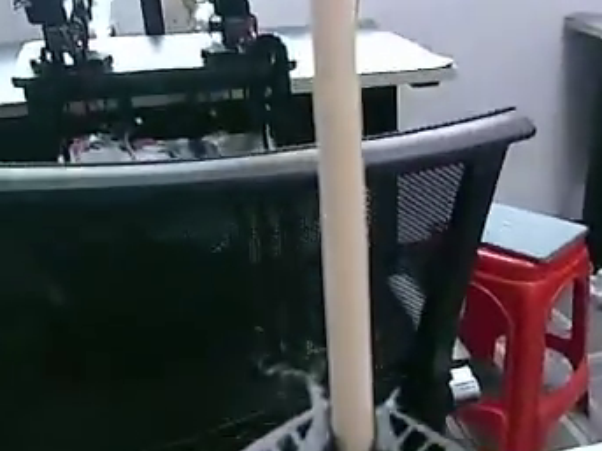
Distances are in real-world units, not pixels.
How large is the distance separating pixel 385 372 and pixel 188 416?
14.1cm

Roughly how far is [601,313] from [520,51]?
61.0 centimetres

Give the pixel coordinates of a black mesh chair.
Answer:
(144, 306)

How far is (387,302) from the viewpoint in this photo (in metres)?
0.537

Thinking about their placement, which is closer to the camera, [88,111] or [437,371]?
[437,371]

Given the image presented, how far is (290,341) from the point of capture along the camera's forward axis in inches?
20.84

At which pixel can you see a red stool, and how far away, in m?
[530,323], 1.066 m

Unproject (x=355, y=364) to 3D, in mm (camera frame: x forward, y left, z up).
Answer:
(114, -8, -20)

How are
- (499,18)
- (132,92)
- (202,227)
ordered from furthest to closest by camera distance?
1. (499,18)
2. (132,92)
3. (202,227)

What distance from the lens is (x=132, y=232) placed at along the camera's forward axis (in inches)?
17.71

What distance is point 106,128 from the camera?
100.2 centimetres

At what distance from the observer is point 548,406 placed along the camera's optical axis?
1126mm

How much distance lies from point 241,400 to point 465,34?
1333mm

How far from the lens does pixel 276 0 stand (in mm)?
1607

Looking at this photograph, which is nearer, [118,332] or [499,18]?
[118,332]

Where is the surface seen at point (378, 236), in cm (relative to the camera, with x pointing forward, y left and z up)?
(48.5, -4.7, -0.6)

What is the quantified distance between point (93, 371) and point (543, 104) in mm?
1513

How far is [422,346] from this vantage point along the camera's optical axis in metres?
0.566

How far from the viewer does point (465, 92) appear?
176.4cm
